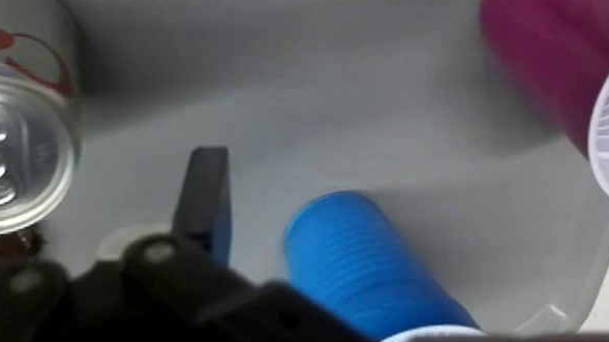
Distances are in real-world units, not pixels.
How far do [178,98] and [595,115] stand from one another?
183 millimetres

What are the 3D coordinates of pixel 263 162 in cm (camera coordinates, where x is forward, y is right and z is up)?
(38.5, -2.1, 0.5)

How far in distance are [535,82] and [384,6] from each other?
3.15 inches

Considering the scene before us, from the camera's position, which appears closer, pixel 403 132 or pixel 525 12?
pixel 525 12

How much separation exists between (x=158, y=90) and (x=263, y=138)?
2.31 inches

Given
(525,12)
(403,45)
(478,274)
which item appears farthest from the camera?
(478,274)

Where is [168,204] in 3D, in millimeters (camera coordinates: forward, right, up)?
(384, -69, -16)

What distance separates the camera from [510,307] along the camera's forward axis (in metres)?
0.492

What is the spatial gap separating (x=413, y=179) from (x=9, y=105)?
0.242m

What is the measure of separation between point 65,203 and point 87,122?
45 millimetres

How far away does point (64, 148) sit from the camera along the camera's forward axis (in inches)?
9.32

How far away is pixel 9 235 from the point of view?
36.0 centimetres

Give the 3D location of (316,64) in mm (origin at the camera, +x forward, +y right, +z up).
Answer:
(363, 6, 52)

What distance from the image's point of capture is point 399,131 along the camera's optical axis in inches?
15.57

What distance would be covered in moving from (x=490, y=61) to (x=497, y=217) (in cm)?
10.2

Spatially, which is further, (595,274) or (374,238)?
(595,274)

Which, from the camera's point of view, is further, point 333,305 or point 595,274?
point 595,274

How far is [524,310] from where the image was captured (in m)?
0.497

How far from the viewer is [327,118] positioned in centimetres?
38.0

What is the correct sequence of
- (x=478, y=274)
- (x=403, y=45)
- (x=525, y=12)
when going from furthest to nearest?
1. (x=478, y=274)
2. (x=403, y=45)
3. (x=525, y=12)

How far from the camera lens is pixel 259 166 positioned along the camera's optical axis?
0.385 metres

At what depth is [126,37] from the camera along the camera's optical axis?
33.2 centimetres

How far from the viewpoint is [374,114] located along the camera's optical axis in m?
0.386
